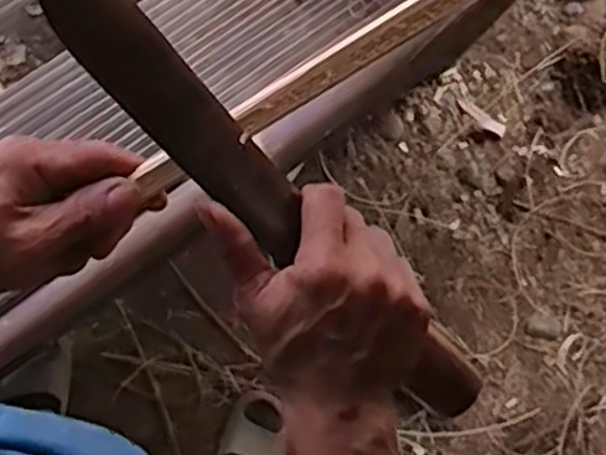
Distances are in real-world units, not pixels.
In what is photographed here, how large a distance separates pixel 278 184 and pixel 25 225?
13.0cm

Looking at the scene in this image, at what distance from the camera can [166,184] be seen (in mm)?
404

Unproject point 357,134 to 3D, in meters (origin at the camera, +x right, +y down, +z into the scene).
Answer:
(0.100, -0.173, 1.482)

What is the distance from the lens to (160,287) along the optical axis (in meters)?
1.417

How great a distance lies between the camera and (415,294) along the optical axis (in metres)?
0.419

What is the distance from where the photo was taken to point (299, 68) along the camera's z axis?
46.10 inches

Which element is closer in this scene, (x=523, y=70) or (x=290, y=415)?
(x=290, y=415)

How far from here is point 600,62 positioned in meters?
1.550

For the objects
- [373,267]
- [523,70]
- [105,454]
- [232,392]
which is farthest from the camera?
[523,70]

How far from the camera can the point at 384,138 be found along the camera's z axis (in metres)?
1.486

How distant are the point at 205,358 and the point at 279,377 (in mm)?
997

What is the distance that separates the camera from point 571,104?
1.544 metres

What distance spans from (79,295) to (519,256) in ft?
2.641

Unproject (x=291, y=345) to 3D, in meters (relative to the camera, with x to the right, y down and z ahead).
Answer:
(-0.006, 0.059, 0.405)

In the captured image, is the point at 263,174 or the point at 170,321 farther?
the point at 170,321

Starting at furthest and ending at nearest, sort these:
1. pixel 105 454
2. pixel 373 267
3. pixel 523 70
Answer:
pixel 523 70 > pixel 105 454 > pixel 373 267

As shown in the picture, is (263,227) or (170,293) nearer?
(263,227)

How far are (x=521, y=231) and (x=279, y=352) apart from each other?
1.159 m

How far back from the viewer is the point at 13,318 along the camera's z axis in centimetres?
107.5

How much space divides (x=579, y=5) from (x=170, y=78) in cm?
137.3

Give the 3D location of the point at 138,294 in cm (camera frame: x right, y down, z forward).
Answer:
(-29.6, 12.0, 141.7)

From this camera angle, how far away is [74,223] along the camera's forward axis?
14.87 inches

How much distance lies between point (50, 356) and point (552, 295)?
2.932 feet
